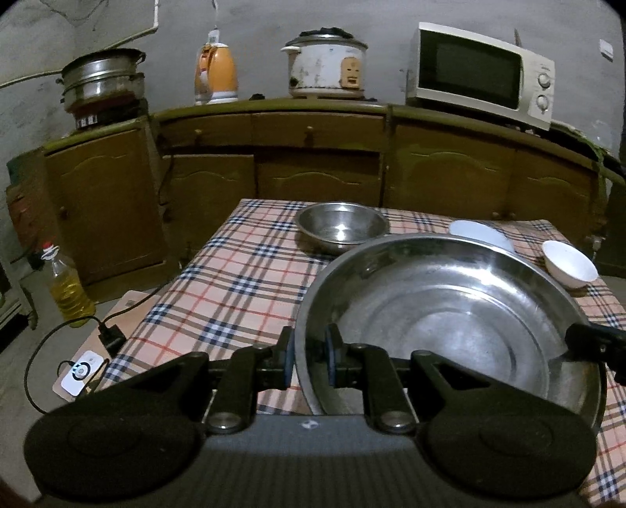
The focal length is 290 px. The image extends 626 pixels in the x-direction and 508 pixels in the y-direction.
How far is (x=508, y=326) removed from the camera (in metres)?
0.185

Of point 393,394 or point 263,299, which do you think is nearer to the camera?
point 393,394

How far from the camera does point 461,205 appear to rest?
75.1 cm

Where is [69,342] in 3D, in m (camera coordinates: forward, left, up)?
(0.797, 0.924, -0.291)

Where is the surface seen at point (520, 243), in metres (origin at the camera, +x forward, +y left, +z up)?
(0.563, -0.497, 0.055)

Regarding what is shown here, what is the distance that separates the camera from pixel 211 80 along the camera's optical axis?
77.6 centimetres

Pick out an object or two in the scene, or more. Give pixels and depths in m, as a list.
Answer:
- small steel bowl (341,227): 0.551 m
- checked tablecloth (235,281): 0.428 m
- large steel plate (450,317): 0.200 m
- oil bottle (69,287): 0.809 m

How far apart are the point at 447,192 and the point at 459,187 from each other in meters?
0.039

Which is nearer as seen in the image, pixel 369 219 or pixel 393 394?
pixel 393 394

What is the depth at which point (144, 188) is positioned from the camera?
892 millimetres

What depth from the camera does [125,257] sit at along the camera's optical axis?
3.173 feet

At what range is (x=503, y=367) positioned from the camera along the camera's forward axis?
0.164 metres

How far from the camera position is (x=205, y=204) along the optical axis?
36.71 inches

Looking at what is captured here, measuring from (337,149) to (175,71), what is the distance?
1067mm

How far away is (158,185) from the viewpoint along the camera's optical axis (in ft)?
3.013

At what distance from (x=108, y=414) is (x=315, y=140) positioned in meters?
0.784

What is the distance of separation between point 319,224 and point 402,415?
0.497 meters
